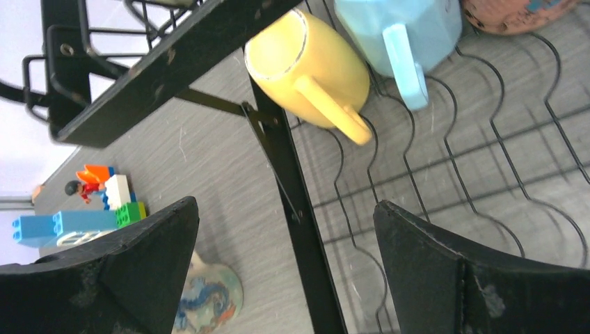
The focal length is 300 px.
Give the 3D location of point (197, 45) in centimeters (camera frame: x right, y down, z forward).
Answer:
(-2.8, -3.7, 9.0)

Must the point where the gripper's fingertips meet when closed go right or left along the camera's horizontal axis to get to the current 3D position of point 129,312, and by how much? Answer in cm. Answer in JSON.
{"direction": "left", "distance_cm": 4.4}

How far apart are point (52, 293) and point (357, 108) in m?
0.261

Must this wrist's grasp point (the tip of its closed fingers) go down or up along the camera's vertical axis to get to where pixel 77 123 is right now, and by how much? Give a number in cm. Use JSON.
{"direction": "up", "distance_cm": 3.6}

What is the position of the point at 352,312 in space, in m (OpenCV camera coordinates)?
(0.062, 0.144, 0.303)

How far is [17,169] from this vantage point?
0.668 meters

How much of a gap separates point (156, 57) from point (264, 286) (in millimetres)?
322

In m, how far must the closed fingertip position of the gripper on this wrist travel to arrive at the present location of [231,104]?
0.130

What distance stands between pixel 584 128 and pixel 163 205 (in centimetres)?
49.9

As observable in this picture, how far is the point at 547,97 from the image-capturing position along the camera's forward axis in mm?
234

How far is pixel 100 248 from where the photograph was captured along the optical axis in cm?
8.4

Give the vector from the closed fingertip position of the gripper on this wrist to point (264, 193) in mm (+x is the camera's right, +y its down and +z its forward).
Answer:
(-30, 10, 223)

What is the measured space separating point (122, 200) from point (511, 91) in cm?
53.6

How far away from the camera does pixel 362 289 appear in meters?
0.299

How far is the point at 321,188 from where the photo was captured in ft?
1.088

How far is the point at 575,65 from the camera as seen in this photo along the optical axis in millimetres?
227

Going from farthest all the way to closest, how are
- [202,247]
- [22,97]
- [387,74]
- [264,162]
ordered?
[202,247] > [264,162] > [387,74] > [22,97]

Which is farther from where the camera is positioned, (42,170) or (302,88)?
(42,170)

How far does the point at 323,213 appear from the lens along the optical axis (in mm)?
329

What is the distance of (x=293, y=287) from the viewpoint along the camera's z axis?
0.340m

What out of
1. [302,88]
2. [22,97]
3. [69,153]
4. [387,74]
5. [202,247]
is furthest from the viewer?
[69,153]

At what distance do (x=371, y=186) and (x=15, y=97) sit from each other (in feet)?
0.883

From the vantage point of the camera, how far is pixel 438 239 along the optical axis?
0.092m

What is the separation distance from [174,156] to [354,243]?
12.21 inches

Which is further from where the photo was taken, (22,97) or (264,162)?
(264,162)

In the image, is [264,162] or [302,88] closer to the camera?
[302,88]

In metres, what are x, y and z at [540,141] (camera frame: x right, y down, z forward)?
(0.197, -0.023, 0.235)
